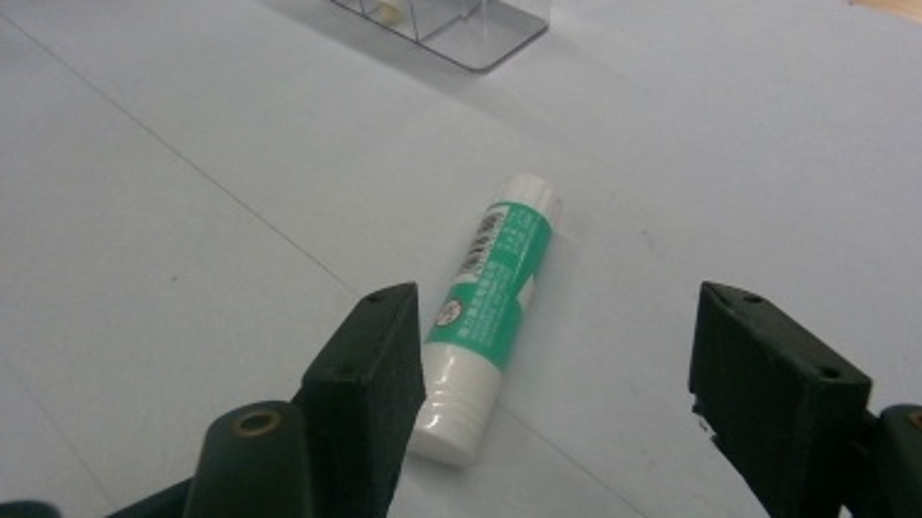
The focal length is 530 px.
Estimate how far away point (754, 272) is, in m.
0.191
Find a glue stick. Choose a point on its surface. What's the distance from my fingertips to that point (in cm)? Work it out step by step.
Where the fingertips would meet: at (552, 323), depth ≈ 11.2 cm
Glue stick: at (470, 343), depth ≈ 14.9 cm
Ahead = object depth − fingertip depth = 14.9 − 11.2 = 3.7 cm
Right of the fingertips ≈ -2.0 cm
Down from the fingertips ≈ 0.8 cm
Distance = √(ahead² + right² + down²) = √(3.7² + (-2.0)² + 0.8²) = 4.3 cm
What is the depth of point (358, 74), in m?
0.259
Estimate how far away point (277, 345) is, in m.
0.178
